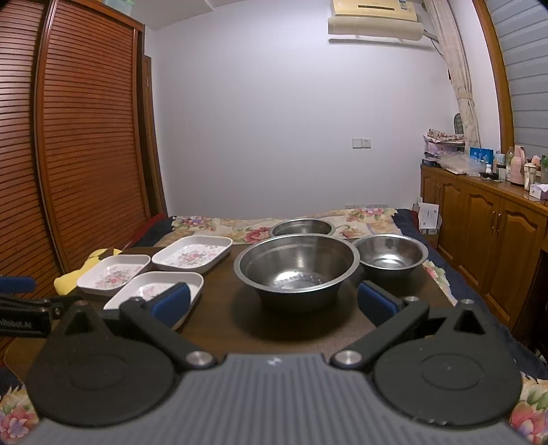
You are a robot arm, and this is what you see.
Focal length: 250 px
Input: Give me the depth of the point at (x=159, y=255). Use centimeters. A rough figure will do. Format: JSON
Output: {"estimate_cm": 48}
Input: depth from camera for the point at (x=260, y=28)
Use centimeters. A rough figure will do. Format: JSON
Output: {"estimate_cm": 179}
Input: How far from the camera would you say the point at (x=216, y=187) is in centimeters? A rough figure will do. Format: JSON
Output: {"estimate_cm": 233}
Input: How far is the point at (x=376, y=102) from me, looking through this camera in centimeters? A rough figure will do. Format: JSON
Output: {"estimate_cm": 190}
